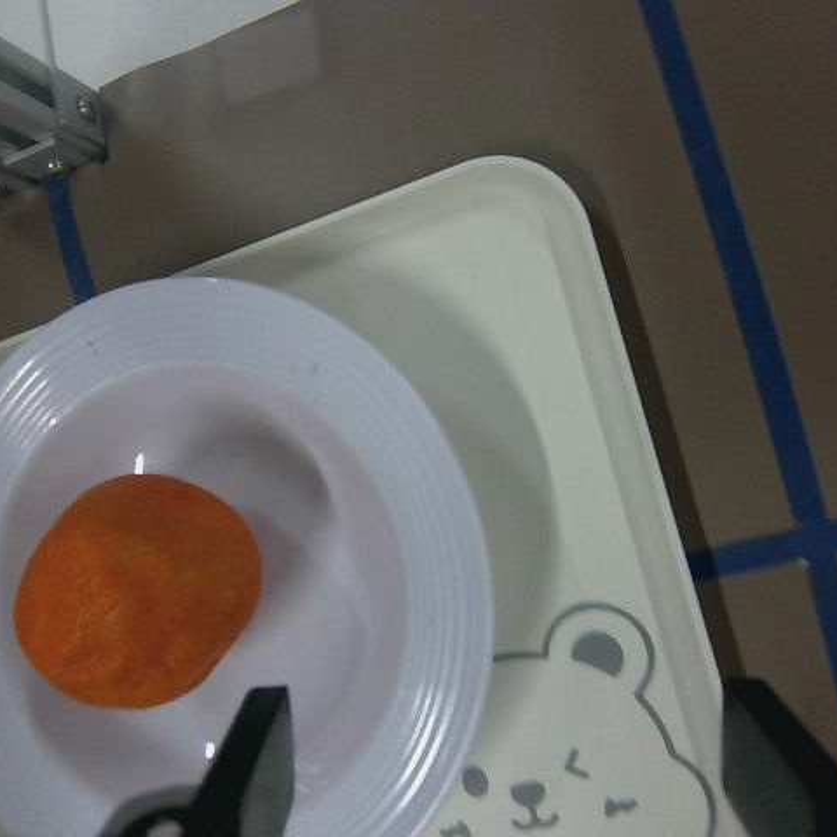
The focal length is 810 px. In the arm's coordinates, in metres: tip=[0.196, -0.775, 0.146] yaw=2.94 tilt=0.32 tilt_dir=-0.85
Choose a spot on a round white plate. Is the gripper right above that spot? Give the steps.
Round white plate: at (220, 384)
Going straight down, the gripper lands at: (570, 623)
Offset right in the picture ~ -0.113 m
Offset up in the picture ~ 0.083 m
Picture right, in the arm's axes = (cos(yaw), sin(yaw)) = (cos(2.94), sin(2.94)) = (-0.980, 0.200)
Picture up, in the arm's axes = (-sin(yaw), cos(yaw)) = (-0.200, -0.980)
Move = offset right * picture right + offset up * picture up = -0.113 * (-0.980, 0.200) + 0.083 * (-0.200, -0.980) = (0.094, -0.104) m
Target = tip + move = (0.196, -0.775) + (0.094, -0.104) = (0.290, -0.879) m
Distance to move = sqrt(0.094**2 + (-0.104)**2) = 0.140 m
Lined up (within 0.02 m)? 0.140 >= 0.02, so no
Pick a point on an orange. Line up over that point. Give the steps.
Orange: at (138, 592)
Going straight down, the gripper lands at: (570, 623)
Offset right in the picture ~ -0.116 m
Offset up in the picture ~ 0.017 m
Picture right, in the arm's axes = (cos(yaw), sin(yaw)) = (cos(2.94), sin(2.94)) = (-0.980, 0.200)
Picture up, in the arm's axes = (-sin(yaw), cos(yaw)) = (-0.200, -0.980)
Move = offset right * picture right + offset up * picture up = -0.116 * (-0.980, 0.200) + 0.017 * (-0.200, -0.980) = (0.110, -0.040) m
Target = tip + move = (0.196, -0.775) + (0.110, -0.040) = (0.306, -0.815) m
Distance to move = sqrt(0.110**2 + (-0.040)**2) = 0.117 m
Lined up before moving (within 0.02 m)? 0.117 >= 0.02, so no
